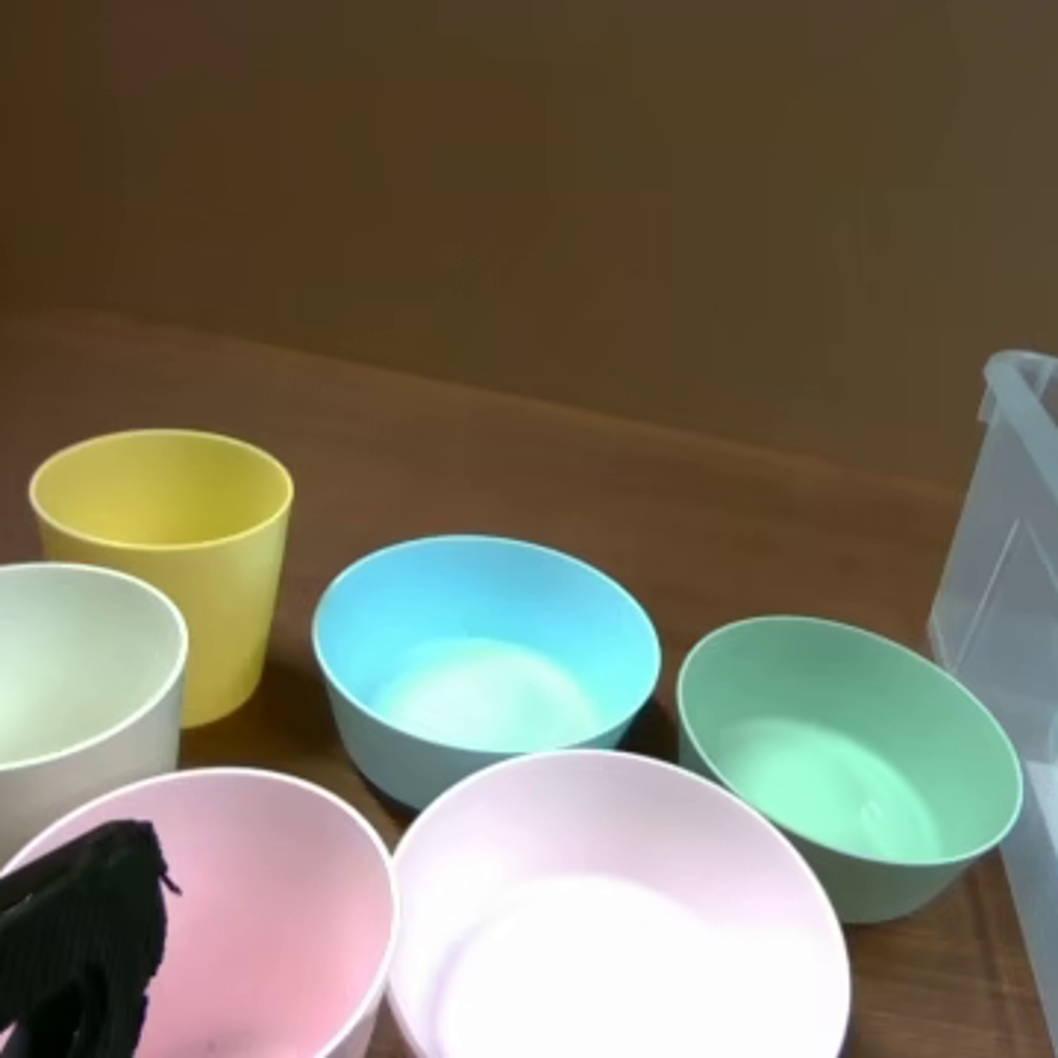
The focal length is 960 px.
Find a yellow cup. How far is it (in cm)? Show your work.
Position in the image: (160, 501)
Edge pixels: (103, 436), (266, 634)
Size in pixels = √((266 - 103)² + (634 - 436)²) = 256 px
True size ≈ 8.5 cm
Distance from the camera = focal length · true size / size in pixels = 960 · 8.5 / 256 = 31.9 cm
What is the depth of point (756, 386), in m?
0.611
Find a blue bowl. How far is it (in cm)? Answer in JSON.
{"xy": [486, 645], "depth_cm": 38.8}
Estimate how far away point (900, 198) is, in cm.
54.9
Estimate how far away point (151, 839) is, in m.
0.094
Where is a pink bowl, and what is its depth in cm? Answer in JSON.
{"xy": [621, 930], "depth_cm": 28.2}
